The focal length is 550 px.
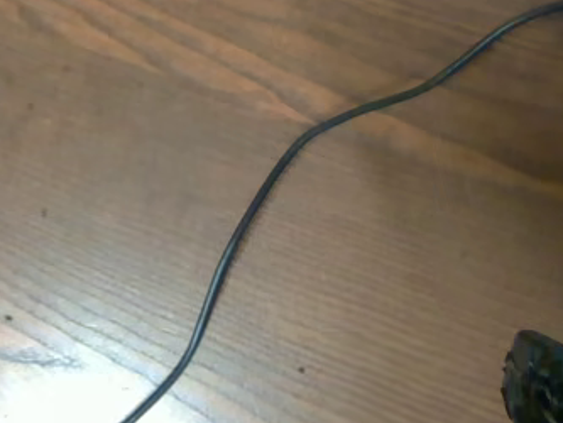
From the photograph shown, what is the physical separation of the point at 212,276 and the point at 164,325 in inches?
1.53

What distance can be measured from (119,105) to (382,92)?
15.7cm

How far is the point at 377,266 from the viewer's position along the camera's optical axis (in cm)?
31.5

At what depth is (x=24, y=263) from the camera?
1.029ft

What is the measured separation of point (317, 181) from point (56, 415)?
0.660ft

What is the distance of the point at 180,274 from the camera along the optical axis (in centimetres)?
31.4

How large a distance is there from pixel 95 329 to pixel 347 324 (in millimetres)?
143

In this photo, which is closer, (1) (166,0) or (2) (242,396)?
(2) (242,396)

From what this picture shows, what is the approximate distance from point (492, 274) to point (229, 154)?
0.523 feet

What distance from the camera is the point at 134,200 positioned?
318 millimetres

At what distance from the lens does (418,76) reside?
0.326m

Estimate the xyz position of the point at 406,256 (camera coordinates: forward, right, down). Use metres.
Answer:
(0.316, 0.068, 0.024)

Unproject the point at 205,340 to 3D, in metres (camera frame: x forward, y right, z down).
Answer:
(0.311, -0.044, 0.073)

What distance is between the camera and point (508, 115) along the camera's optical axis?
324 mm

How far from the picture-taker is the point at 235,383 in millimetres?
308

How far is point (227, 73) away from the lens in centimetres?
32.5

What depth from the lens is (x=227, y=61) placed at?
326 millimetres

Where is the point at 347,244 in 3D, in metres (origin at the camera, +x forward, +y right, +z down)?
(0.316, 0.036, 0.018)

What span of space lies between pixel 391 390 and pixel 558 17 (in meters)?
0.231

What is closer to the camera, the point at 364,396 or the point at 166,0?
the point at 364,396
